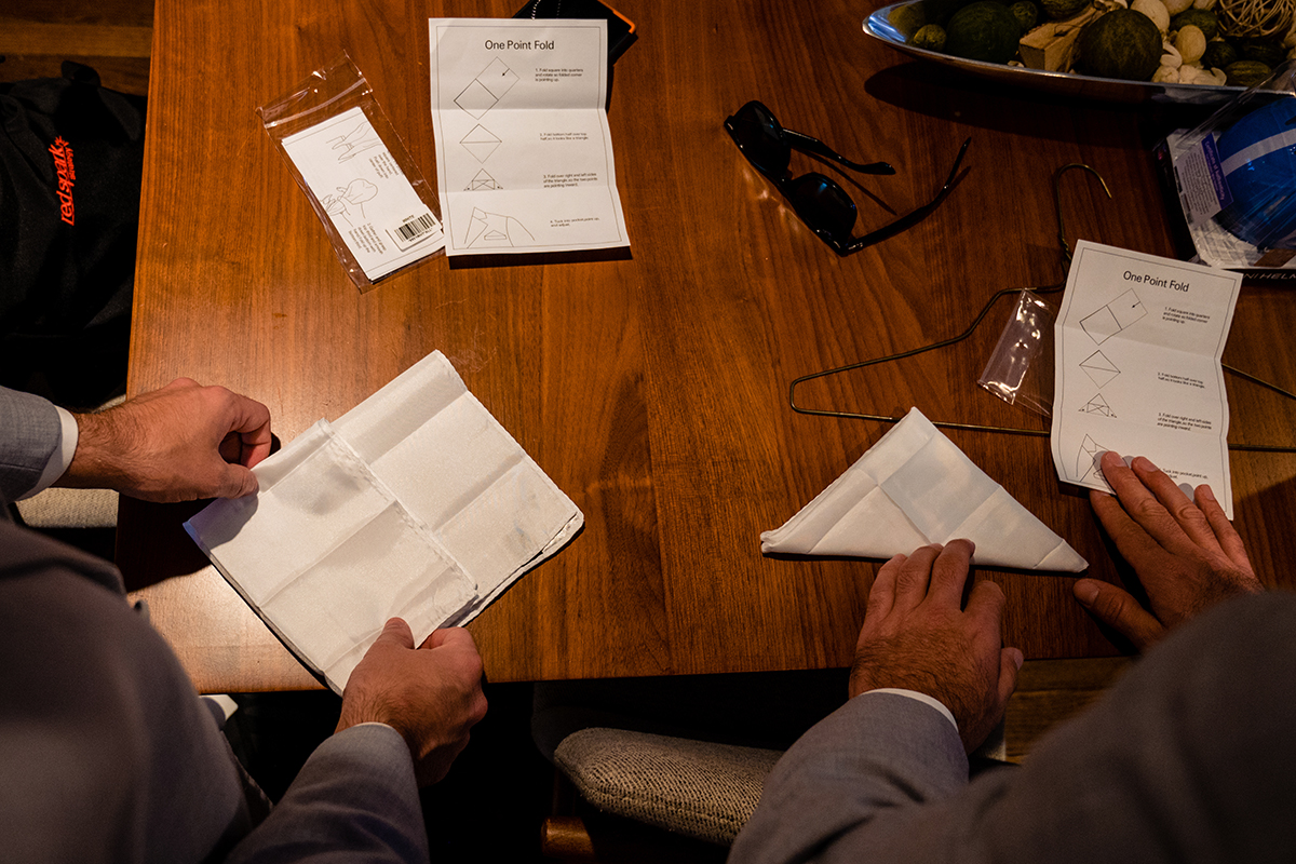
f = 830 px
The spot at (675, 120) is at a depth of 64 centimetres.
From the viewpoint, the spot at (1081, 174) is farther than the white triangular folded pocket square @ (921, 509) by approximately 10 centimetres.
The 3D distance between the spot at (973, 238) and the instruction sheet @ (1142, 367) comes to 16 centimetres.
